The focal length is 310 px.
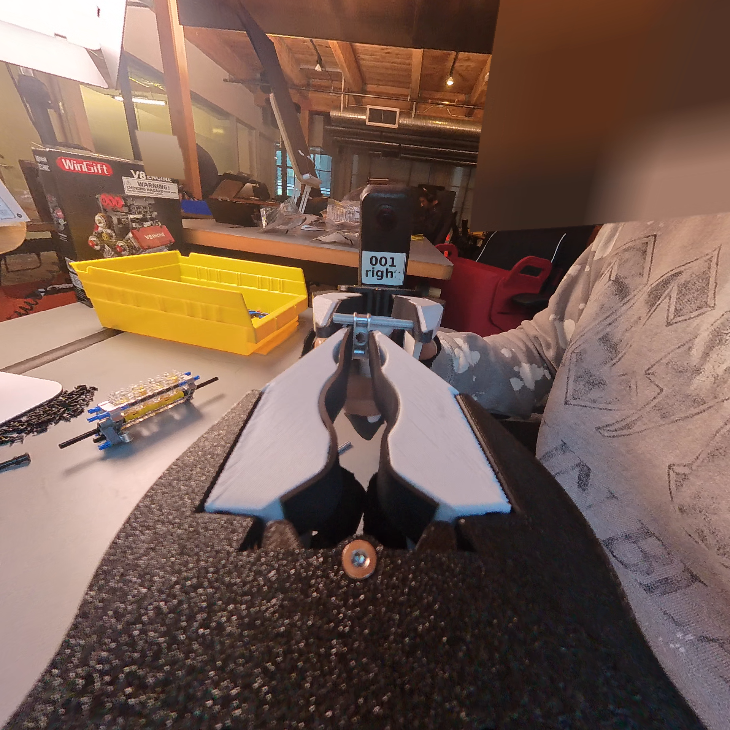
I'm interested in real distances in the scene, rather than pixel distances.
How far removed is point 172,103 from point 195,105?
135.5 centimetres

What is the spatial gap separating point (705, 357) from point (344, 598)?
0.220 m

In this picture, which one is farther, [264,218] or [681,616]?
[264,218]

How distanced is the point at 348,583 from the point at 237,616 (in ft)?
0.056

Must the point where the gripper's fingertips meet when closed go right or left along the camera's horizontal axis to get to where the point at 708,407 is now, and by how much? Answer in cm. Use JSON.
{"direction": "right", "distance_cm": 17.2}

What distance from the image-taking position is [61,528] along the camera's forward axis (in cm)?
21.4

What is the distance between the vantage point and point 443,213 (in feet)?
11.927

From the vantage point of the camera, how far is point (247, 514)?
0.063m

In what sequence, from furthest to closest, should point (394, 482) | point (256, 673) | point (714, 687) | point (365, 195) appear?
point (365, 195) → point (714, 687) → point (394, 482) → point (256, 673)

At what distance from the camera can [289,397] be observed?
0.307ft

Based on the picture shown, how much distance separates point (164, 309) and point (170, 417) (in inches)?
8.30

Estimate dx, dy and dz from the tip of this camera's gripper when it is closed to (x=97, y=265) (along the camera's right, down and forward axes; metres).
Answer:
(-0.431, -0.146, 0.341)

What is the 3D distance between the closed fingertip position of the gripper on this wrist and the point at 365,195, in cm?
15.3

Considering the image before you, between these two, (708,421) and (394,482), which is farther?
(708,421)

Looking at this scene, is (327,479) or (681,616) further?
(681,616)

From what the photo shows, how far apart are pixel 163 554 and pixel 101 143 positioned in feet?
17.614

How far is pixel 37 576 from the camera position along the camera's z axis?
18.7 centimetres

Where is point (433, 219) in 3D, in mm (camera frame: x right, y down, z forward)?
(822, -1756, 3689)

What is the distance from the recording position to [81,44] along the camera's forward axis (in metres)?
0.511

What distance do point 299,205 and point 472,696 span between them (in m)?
1.392

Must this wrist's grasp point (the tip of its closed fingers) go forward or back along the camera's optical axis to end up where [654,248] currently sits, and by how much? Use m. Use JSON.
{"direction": "forward", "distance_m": 0.070}

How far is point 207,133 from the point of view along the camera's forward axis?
458.2cm

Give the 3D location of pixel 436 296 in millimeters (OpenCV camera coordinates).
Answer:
(175, -168, 748)

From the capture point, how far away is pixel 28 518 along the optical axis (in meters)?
0.218

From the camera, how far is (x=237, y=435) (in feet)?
0.265

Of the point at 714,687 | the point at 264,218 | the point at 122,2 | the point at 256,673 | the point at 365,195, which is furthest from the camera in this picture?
the point at 264,218

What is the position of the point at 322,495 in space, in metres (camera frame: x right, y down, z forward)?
(-0.010, 0.030, 0.070)
